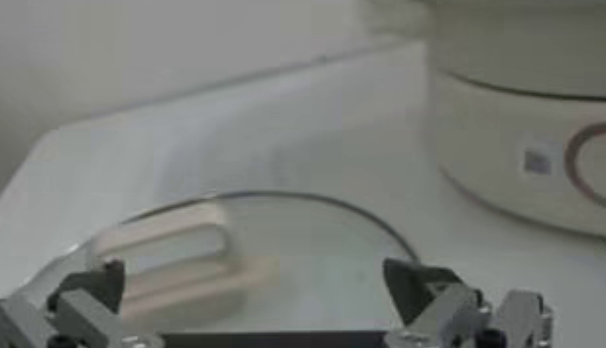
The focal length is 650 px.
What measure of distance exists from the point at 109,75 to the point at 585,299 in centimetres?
57.7

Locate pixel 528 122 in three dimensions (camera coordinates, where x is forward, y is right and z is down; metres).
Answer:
(0.367, 0.121, -0.029)

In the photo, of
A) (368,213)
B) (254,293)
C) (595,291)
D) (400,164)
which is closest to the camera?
(595,291)

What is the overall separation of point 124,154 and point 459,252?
368 mm

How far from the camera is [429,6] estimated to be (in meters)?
0.39

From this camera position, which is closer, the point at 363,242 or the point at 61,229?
the point at 363,242

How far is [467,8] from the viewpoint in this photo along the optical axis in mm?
363

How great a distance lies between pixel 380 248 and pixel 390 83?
286 millimetres

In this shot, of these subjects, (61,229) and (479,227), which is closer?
(479,227)

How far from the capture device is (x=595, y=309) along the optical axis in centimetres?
34.1

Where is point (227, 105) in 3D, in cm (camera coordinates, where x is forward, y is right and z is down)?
(70.4, -8.4, -7.6)

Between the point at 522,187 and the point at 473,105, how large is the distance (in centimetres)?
5.5

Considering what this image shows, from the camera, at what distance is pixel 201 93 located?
75.8cm

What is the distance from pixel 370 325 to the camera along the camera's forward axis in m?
0.36

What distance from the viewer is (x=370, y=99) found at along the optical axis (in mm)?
641

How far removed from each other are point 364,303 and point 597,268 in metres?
0.12

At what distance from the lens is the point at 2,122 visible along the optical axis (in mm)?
763

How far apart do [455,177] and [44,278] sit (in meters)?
0.30

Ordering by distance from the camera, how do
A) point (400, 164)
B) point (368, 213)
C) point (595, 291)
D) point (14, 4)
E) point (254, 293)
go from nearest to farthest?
point (595, 291) < point (254, 293) < point (368, 213) < point (400, 164) < point (14, 4)

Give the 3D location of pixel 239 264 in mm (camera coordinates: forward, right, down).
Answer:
(366, -37, 50)

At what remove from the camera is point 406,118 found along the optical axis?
0.58 meters

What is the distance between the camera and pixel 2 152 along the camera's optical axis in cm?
78.0

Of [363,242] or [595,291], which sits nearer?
[595,291]
